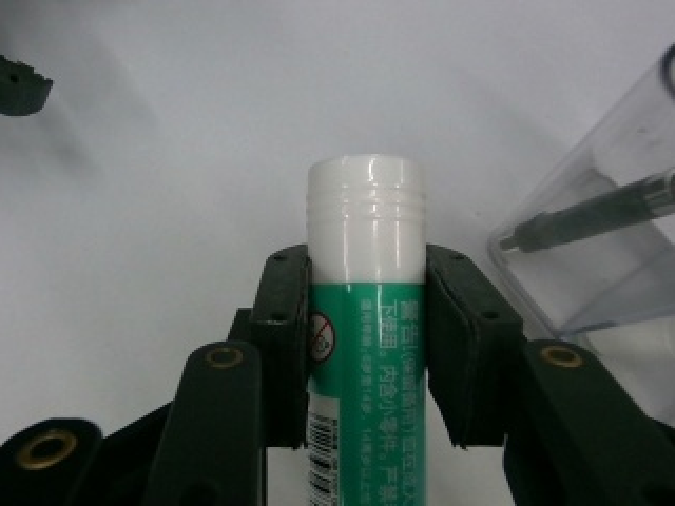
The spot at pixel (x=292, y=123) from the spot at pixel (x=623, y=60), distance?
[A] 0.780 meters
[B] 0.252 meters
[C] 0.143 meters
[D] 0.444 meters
[C] 0.143 meters
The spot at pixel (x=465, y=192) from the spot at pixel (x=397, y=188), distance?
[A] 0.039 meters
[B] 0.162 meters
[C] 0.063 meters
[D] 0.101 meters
[D] 0.101 meters
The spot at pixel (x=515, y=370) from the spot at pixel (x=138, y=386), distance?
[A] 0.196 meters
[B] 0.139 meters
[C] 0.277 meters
[B] 0.139 meters
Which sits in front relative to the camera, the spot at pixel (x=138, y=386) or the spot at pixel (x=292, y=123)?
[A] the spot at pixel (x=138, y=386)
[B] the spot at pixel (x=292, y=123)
[A] the spot at pixel (x=138, y=386)
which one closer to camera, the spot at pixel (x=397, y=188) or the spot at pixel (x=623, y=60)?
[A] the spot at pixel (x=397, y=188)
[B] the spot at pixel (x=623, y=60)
[A] the spot at pixel (x=397, y=188)
